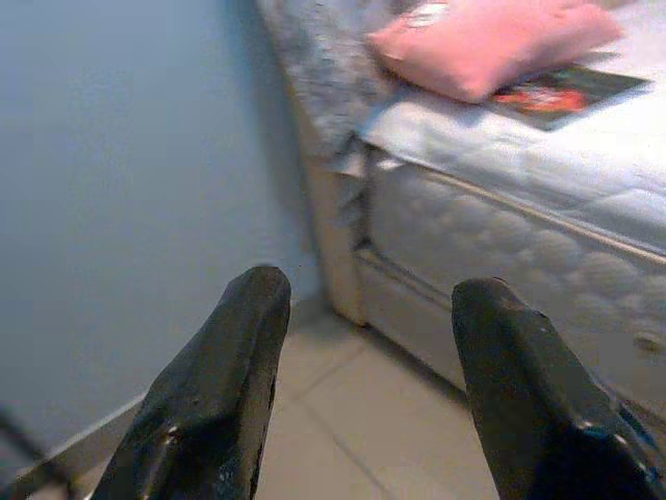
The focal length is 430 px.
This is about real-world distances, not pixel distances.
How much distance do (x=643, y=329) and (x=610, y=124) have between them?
0.810ft

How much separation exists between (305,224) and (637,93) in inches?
27.00

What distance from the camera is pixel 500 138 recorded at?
0.575 m

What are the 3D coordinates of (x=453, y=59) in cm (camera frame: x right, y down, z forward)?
(16.6, -27.8, 60.9)

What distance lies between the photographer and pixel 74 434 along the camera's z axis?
868 millimetres

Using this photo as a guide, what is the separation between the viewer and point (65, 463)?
2.835ft

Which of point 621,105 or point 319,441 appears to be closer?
point 621,105

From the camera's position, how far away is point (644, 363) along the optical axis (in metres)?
0.511

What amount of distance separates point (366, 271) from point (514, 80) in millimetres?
463

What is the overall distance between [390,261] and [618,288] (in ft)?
1.388

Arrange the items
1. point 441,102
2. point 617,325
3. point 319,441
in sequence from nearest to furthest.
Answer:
1. point 617,325
2. point 441,102
3. point 319,441

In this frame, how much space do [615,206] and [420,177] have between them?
0.280 meters

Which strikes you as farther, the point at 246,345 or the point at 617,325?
the point at 617,325

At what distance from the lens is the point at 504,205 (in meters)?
0.583

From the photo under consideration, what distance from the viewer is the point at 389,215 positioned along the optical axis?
0.786 metres

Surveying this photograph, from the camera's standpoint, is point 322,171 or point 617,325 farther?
point 322,171

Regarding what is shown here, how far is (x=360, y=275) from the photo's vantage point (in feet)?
3.137

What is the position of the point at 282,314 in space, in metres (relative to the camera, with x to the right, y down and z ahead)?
(-0.012, 0.014, 0.094)

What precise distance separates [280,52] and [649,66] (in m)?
0.548

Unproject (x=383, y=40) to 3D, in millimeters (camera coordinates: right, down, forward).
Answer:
(74, -346, 687)

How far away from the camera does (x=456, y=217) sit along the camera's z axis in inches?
25.77

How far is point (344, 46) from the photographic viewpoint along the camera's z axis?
0.694m

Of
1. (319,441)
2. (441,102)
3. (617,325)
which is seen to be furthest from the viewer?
(319,441)
